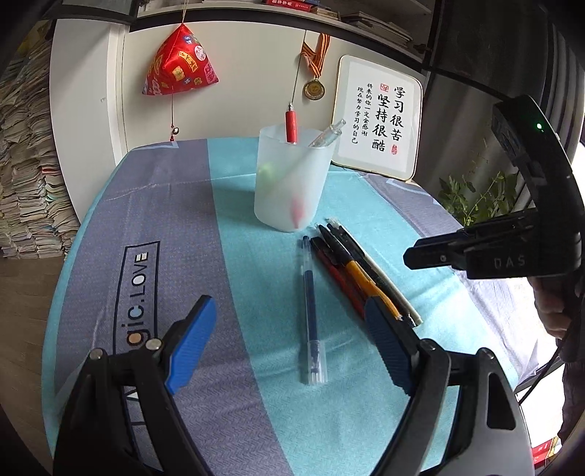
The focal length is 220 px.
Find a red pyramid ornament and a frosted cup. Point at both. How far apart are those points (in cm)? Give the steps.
Red pyramid ornament: pixel (181, 66), depth ≈ 33.1 cm
Frosted cup: pixel (291, 172), depth ≈ 19.1 cm
Gap in the image plane ≈ 39.3 cm
Depth gap = 33.1 - 19.1 = 14.0 cm
Distance = √(gap in the image plane² + depth gap²) = √(39.3² + 14.0²) = 41.7 cm
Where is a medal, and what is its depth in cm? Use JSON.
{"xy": [313, 90], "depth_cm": 57.5}
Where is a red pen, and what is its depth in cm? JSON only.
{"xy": [289, 116], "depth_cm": 21.4}
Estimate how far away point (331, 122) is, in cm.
37.1
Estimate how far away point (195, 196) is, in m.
0.258
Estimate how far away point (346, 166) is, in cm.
39.9
